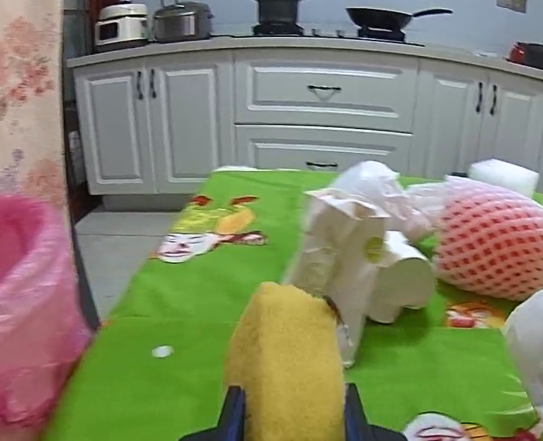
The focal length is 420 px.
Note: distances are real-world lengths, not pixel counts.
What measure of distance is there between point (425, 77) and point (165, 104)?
1.086 metres

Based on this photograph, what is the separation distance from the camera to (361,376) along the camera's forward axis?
21.6 cm

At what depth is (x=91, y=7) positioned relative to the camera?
6.559ft

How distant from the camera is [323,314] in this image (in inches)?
4.81

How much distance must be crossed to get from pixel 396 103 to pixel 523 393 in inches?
62.53

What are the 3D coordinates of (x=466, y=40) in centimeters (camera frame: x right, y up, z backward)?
(99.0, 99.4, -192.9)

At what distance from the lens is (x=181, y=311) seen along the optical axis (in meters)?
0.276

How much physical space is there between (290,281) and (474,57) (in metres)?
1.646

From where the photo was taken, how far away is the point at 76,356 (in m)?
0.233

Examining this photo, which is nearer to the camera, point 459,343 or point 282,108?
point 459,343

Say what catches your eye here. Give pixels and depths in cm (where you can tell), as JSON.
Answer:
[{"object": "netted fruit", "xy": [502, 249], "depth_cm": 25.9}, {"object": "counter", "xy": [478, 54]}, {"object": "yellow sponge", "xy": [289, 380], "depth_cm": 10.2}]

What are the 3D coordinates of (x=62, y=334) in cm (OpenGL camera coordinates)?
(-12.0, -6.0, -21.5)

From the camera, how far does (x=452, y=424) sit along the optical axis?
0.181m

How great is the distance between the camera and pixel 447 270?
0.285m

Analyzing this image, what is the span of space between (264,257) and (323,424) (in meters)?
0.246

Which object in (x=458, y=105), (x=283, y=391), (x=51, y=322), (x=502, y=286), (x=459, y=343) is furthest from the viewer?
(x=458, y=105)

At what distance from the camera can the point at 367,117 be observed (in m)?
1.674

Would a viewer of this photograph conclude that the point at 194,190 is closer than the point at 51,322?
No
